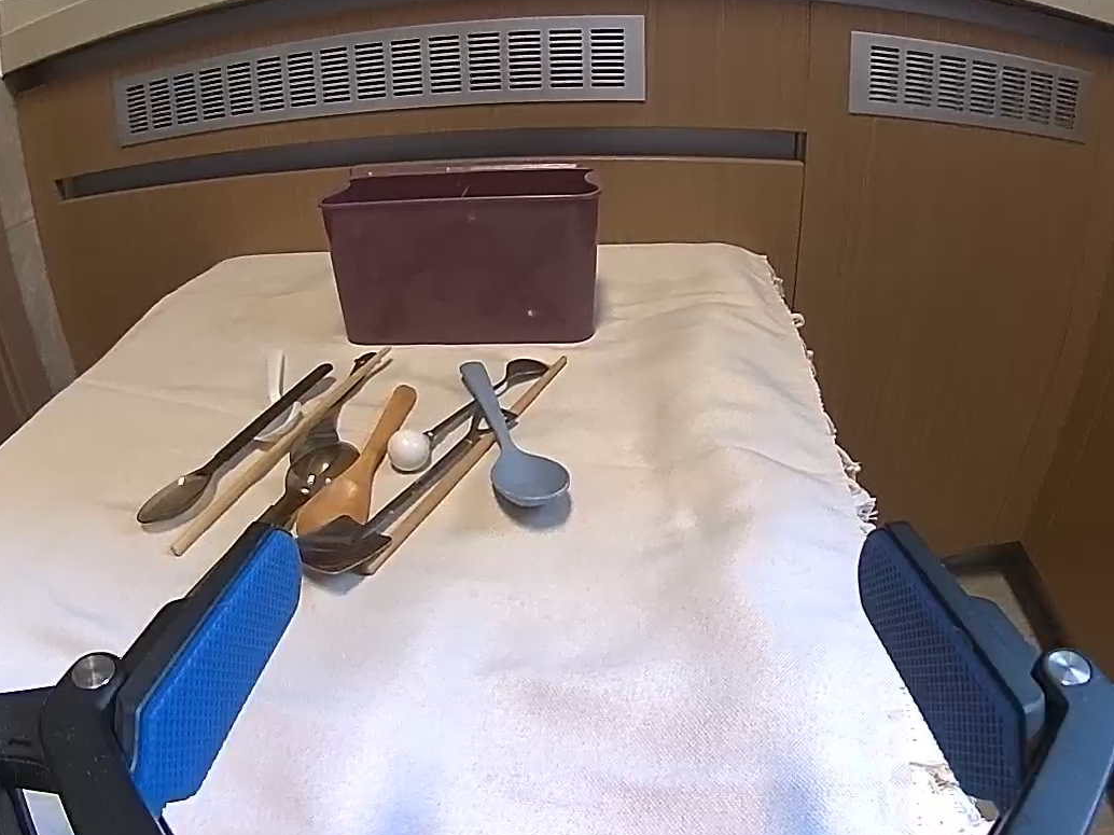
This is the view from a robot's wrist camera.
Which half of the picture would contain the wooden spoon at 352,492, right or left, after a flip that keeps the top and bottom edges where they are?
Right
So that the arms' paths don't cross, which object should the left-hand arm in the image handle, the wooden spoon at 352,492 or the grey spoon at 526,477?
The wooden spoon
